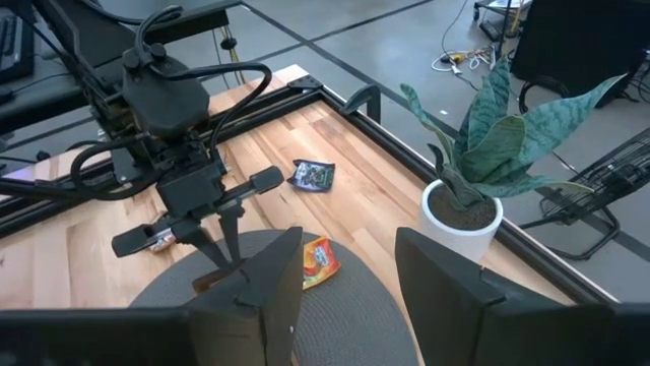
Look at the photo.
Which of the spot at pixel (x=568, y=141) and the spot at pixel (x=566, y=119) is at the front, depth-wise?
(a) the spot at pixel (x=566, y=119)
(b) the spot at pixel (x=568, y=141)
Answer: a
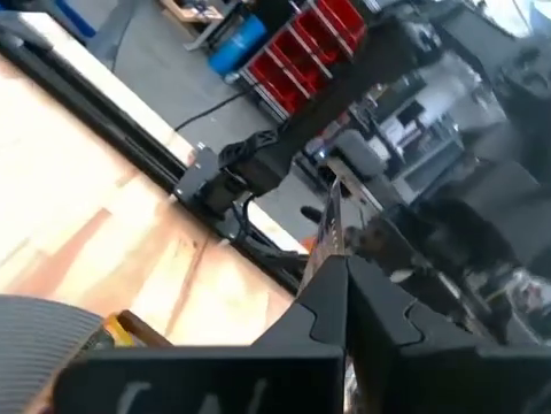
Which of the spot at pixel (x=412, y=53) and the spot at pixel (x=309, y=63) is at the front, depth-wise?
(a) the spot at pixel (x=412, y=53)
(b) the spot at pixel (x=309, y=63)
Answer: a
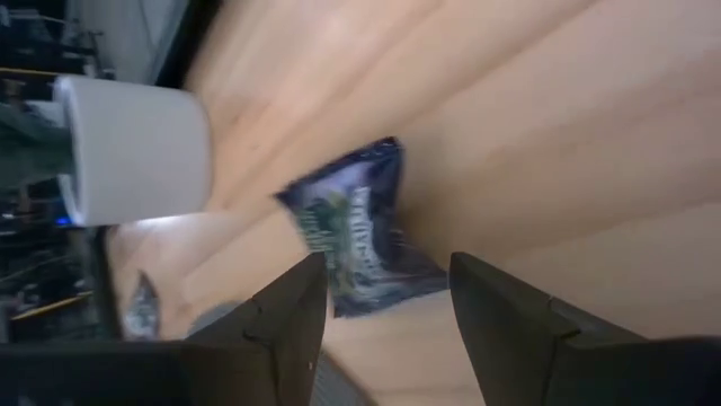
Which of the spot at pixel (x=177, y=317) and the spot at pixel (x=705, y=182) is at the front, depth-wise?
(a) the spot at pixel (x=705, y=182)
(b) the spot at pixel (x=177, y=317)
Answer: a
